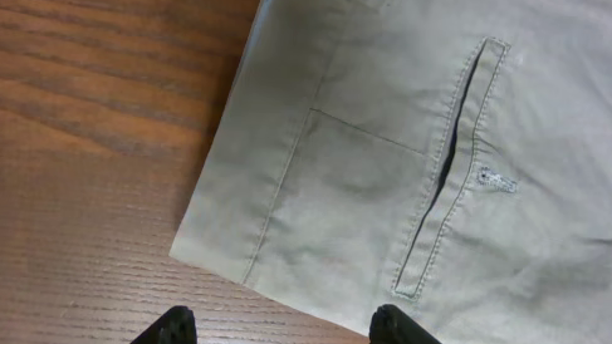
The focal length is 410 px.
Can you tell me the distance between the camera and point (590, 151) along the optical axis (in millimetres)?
247

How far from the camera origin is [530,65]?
0.789ft

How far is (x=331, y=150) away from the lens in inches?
8.42

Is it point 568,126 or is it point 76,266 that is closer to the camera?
point 76,266

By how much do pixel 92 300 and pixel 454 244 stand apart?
0.619 ft

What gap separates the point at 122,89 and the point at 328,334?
0.540 ft

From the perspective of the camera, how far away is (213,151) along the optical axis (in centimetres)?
20.3

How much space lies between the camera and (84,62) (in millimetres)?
193

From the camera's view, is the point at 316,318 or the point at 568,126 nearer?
the point at 316,318

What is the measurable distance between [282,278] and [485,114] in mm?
143

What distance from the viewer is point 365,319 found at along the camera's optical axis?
0.214 metres

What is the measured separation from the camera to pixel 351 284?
0.700 ft

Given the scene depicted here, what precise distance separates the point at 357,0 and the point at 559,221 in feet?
0.558

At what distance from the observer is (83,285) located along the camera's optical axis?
192 mm

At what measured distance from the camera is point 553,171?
24.1 cm

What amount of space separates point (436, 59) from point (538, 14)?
70mm

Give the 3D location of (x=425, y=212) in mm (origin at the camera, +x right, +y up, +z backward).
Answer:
(63, -22, -220)

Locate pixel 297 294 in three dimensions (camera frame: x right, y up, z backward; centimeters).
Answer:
(-0.5, -6.3, -20.9)

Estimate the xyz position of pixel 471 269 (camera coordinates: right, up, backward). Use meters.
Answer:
(0.090, -0.053, -0.225)

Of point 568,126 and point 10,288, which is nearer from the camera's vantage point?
point 10,288

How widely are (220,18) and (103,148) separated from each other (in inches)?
3.45
